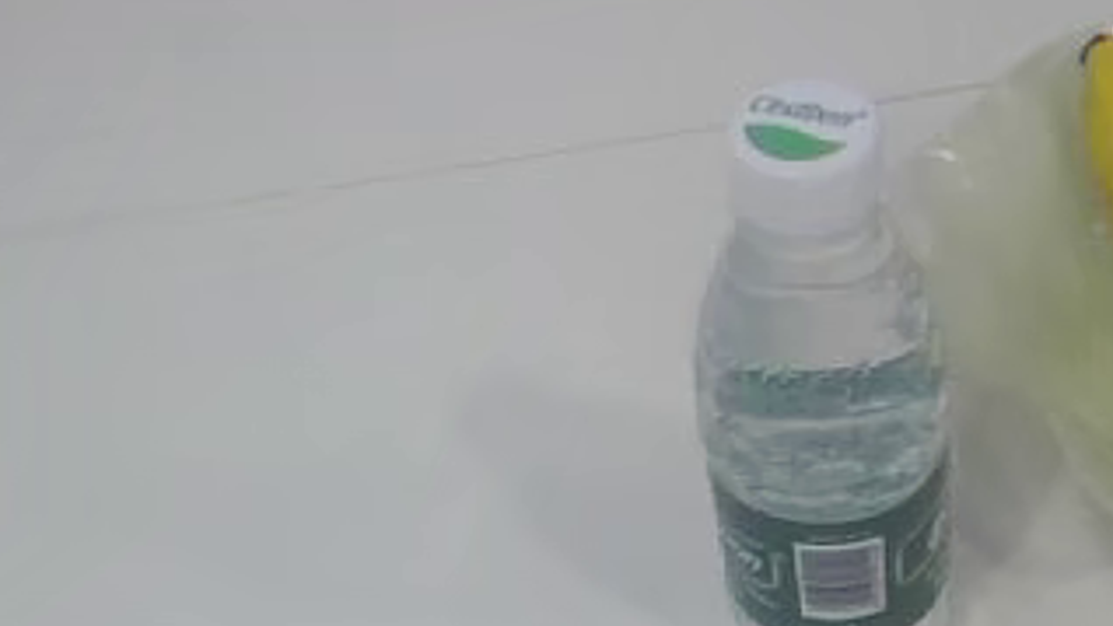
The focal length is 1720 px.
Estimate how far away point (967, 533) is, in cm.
47.7
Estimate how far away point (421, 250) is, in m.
0.587
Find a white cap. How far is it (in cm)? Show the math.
Position in the image: (806, 138)
Edges: (806, 82), (806, 236)
Size in the image = 236 - 82 = 154 px
True size ≈ 3.0 cm
Distance from the camera = focal length · true size / size in the image = 1720 · 3.0 / 154 = 33.5 cm
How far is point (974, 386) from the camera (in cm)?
51.1
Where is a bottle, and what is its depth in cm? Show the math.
Position in the image: (820, 361)
Edges: (698, 398), (938, 376)
Size in the image = √((938 - 698)² + (398 - 376)²) = 241 px
True size ≈ 5.3 cm
Distance from the camera = focal length · true size / size in the image = 1720 · 5.3 / 241 = 37.8 cm
